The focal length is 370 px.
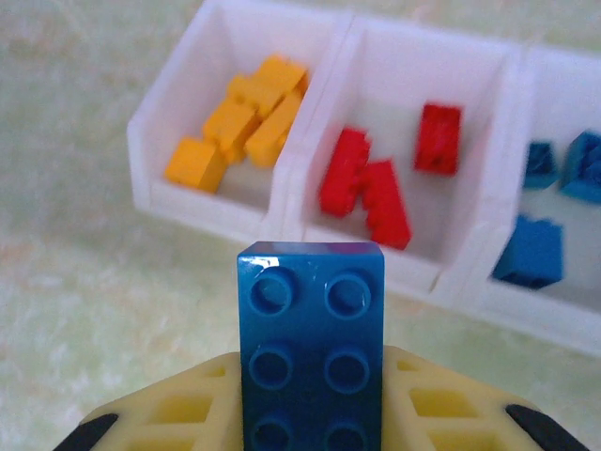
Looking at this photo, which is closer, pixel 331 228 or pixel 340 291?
pixel 340 291

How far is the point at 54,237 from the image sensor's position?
313 millimetres

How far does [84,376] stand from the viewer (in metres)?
0.268

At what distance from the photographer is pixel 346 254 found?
7.6 cm

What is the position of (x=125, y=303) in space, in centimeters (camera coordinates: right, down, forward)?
(-14.0, 6.1, 28.6)

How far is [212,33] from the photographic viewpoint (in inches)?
11.63

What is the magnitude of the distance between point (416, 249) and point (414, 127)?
0.366ft

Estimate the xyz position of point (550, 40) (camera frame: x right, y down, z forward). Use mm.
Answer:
(237, -177, 346)

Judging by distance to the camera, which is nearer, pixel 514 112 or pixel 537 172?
pixel 514 112

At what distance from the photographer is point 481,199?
0.210 m

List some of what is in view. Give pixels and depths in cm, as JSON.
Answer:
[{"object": "glossy blue studded brick", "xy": [311, 319], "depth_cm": 7.7}]

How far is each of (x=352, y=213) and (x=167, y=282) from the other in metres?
0.157

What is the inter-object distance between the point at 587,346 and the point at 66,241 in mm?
391

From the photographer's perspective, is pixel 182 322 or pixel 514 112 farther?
pixel 182 322

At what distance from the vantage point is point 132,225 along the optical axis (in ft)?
1.020

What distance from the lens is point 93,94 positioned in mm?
369

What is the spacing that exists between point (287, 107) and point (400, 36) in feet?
0.328

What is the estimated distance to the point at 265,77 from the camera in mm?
314
